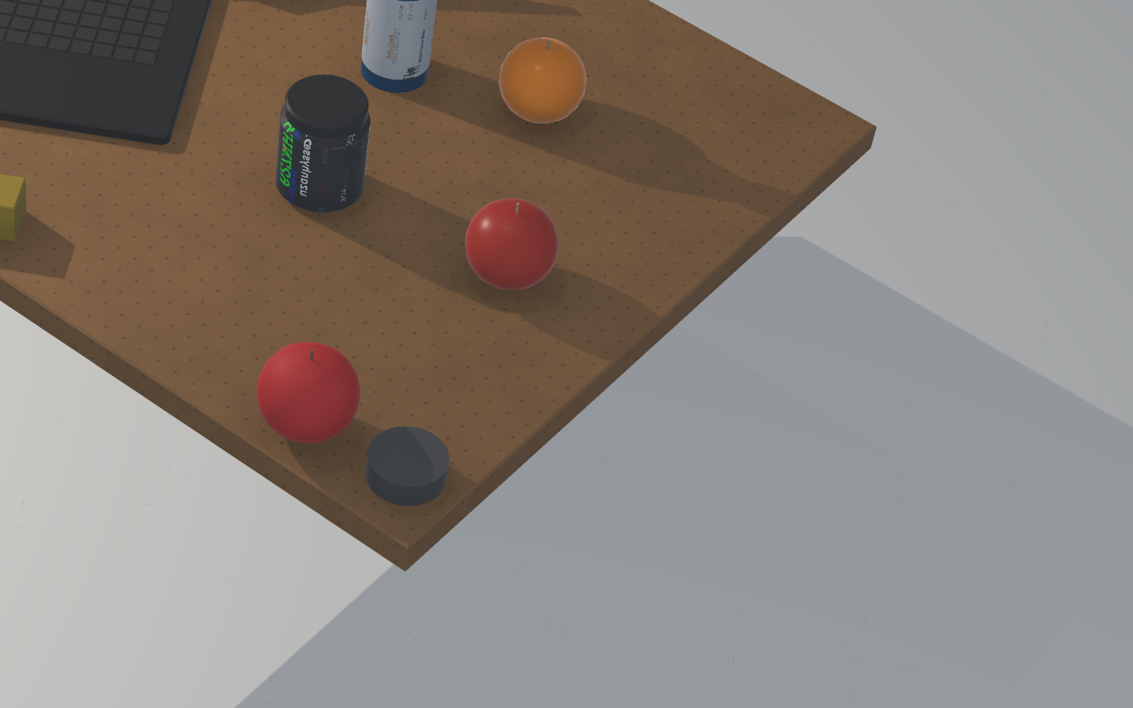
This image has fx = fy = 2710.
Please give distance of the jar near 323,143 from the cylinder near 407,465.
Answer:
The jar near 323,143 and the cylinder near 407,465 sit about 1.0 feet from each other.
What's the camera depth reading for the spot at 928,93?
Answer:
The image puts the spot at 928,93 at a depth of 12.0 feet.
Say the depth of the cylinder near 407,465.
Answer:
The image puts the cylinder near 407,465 at a depth of 6.8 feet.
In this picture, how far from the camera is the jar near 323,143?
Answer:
The distance from the camera to the jar near 323,143 is 7.3 feet.
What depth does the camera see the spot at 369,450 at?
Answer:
The depth of the spot at 369,450 is 6.8 feet.
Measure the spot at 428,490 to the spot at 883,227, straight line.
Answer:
As the crow flies, the spot at 428,490 to the spot at 883,227 is 5.0 feet.
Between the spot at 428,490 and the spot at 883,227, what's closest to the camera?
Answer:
Weighing the spot at 428,490 against the spot at 883,227 for camera distance, the nearer is the spot at 428,490.
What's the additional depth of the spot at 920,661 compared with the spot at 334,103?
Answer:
The additional distance from the camera to the spot at 920,661, beyond the spot at 334,103, is 2.4 feet.
